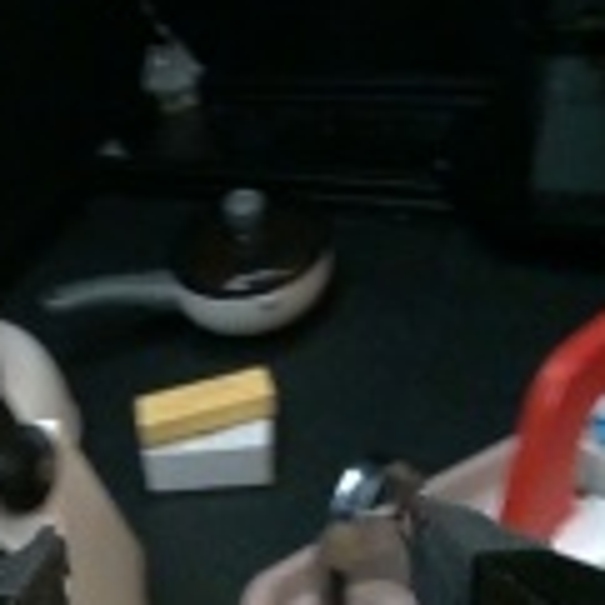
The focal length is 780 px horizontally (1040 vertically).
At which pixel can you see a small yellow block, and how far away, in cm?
(207,417), 39.6 cm

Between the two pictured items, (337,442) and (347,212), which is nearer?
(337,442)

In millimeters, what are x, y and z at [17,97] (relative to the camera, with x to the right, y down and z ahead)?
(-215, -116, 581)

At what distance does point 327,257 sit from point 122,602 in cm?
23.1

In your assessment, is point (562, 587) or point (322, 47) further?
point (322, 47)

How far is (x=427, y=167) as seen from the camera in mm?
591

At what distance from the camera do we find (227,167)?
612mm

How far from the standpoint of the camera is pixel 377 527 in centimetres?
29.6

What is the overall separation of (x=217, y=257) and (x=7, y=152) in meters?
0.205

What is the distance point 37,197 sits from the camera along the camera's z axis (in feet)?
1.978

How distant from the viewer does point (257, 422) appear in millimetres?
399

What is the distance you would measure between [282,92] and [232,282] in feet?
0.881

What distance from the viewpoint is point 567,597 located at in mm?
102

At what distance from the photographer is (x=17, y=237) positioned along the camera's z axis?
57.6 centimetres

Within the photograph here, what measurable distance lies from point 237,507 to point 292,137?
1.068 feet

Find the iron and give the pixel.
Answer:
(602,457)

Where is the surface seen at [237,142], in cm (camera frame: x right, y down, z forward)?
(-5.6, -9.9, 66.1)

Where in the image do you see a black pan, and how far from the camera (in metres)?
(227, 267), 0.472 metres

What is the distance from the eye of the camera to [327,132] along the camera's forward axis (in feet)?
2.156

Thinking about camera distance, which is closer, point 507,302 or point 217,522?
point 217,522
